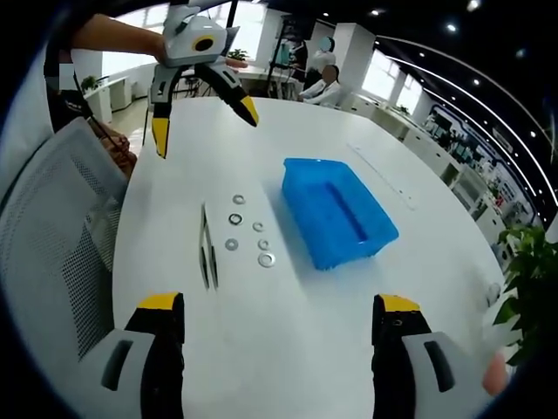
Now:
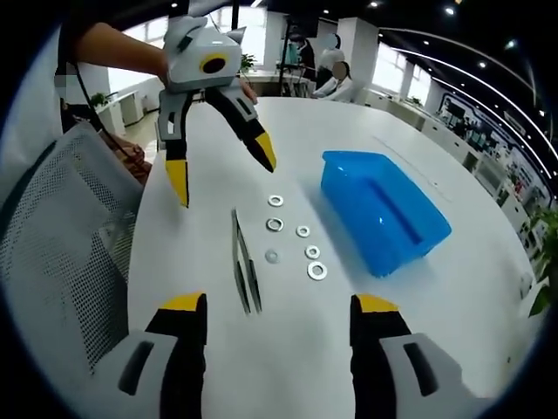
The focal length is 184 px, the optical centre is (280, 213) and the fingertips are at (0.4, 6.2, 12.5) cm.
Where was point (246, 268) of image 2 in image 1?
[208, 252]
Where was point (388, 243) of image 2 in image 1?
[332, 241]
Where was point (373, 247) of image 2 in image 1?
[317, 244]
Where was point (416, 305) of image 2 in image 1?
[357, 301]
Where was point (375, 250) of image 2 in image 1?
[320, 246]
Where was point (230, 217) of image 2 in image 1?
[199, 210]
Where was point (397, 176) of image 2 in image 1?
[353, 183]
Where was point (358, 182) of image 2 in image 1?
[317, 186]
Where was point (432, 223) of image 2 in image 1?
[380, 226]
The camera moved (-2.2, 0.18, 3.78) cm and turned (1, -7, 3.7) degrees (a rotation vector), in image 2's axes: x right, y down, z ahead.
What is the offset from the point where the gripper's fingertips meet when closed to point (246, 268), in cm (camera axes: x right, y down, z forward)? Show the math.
In image 1: (208, 252)
Lens distortion: too large to triangulate
Depth by eye ≈ 16.4 cm
Right of the camera ≈ -3.2 cm
Down from the camera ≈ 5.1 cm
From the fingertips = (right, down, depth) − fingertips = (-3.2, 5.1, 16.4) − (0.4, 6.2, 12.5) = (-3.6, -1.1, 3.9) cm
Would the fingertips close on that exact spot? no
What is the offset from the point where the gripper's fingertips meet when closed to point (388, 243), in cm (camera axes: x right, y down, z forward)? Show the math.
In image 1: (332, 241)
Lens distortion: too large to triangulate
Depth by eye ≈ 14.2 cm
Right of the camera ≈ 9.6 cm
Down from the camera ≈ 2.7 cm
From the fingertips = (right, down, depth) − fingertips = (9.6, 2.7, 14.2) − (0.4, 6.2, 12.5) = (9.2, -3.5, 1.7) cm
Would the fingertips close on that exact spot? no
